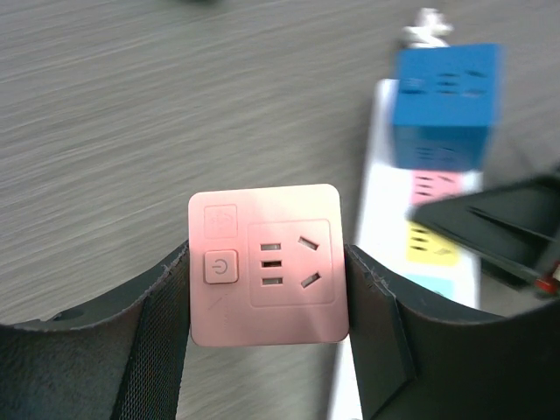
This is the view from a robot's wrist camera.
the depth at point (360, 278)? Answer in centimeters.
approx. 11.6 centimeters

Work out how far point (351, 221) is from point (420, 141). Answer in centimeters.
approx. 8.3 centimeters

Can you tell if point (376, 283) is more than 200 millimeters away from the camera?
no

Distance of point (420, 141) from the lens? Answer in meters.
approx. 0.226 meters

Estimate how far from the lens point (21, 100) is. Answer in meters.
approx. 0.287 meters

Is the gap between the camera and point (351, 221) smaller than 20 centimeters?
no

